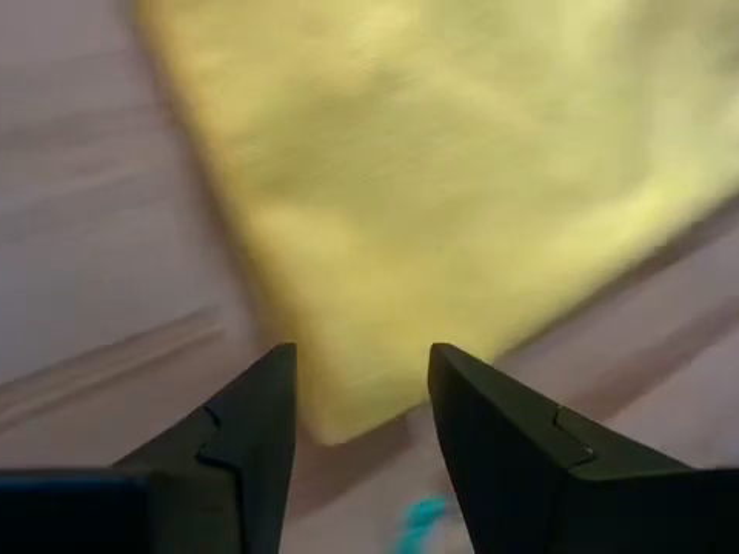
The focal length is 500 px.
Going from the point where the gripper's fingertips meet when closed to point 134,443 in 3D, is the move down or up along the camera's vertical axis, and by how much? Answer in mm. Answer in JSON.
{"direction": "down", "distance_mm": 23}

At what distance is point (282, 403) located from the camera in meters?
0.080

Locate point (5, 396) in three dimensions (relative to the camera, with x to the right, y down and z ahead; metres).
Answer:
(-0.086, 0.028, 0.109)

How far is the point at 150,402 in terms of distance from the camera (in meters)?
0.125

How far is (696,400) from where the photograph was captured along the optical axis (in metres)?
0.235

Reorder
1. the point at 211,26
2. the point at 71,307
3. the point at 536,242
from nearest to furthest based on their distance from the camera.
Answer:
1. the point at 71,307
2. the point at 211,26
3. the point at 536,242

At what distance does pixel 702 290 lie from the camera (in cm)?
24.5

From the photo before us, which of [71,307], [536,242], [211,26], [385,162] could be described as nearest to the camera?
[71,307]

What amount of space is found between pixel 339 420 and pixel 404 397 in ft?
0.072

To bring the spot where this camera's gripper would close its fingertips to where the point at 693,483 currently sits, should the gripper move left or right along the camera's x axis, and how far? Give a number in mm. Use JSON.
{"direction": "right", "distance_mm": 26}

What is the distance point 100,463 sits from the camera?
118 millimetres

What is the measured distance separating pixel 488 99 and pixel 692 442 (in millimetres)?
175

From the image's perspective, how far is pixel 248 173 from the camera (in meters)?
0.143

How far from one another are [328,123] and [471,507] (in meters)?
0.117

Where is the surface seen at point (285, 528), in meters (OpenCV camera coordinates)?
(-0.024, 0.072, 0.139)

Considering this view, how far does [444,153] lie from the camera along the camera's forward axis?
0.588 feet

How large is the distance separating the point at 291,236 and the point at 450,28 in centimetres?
10.3

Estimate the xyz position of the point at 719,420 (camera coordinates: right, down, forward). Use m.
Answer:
(0.160, 0.066, 0.242)

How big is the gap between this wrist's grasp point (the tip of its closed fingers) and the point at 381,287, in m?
0.052

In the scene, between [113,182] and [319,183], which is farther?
[319,183]

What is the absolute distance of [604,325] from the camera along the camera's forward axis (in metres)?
0.211

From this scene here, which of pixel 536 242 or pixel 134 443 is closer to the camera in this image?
pixel 134 443

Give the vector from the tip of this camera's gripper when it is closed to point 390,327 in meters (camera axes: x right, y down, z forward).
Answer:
(0.006, -0.004, 0.047)

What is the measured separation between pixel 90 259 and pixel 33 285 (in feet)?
0.047

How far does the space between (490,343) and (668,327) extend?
103mm

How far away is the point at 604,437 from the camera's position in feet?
0.223
